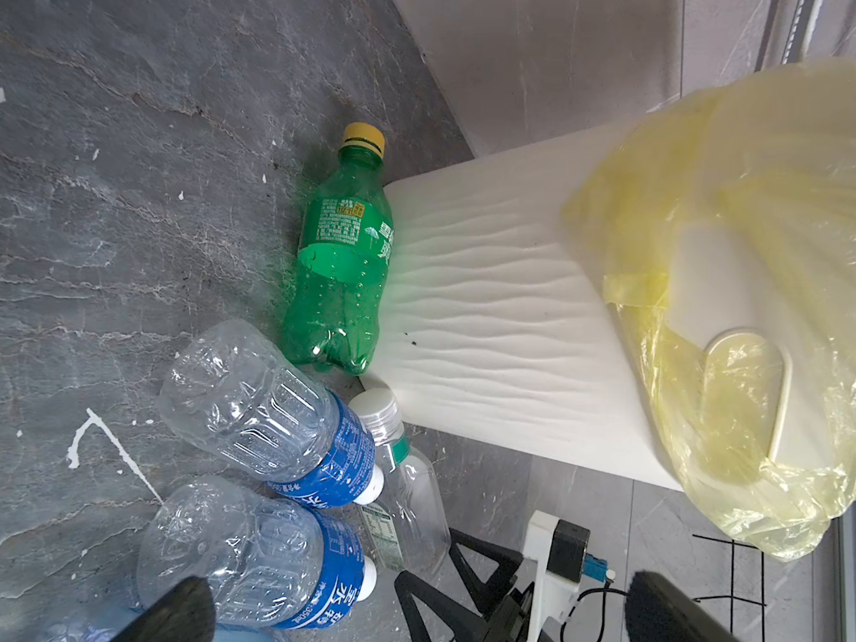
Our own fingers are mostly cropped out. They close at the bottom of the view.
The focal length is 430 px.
Question: does the gripper need to shift right to line up with the green bottle @ (331,328)
Yes or no?
Answer: no

Question: how should u move the fingers to reach the yellow cap @ (361,135) (side, height, depth)
(in cm)
Answer: You'd move 3.8 cm to the left, 8.4 cm up and 26.9 cm forward.

Question: Fingertips to the yellow bag @ (756,159): how far, in cm?
Answer: Looks like 23.5 cm.

Question: Distance from the end of the fingers to the blue label @ (327,488), please. (in cm)
Answer: Around 17.2 cm, I'd say.

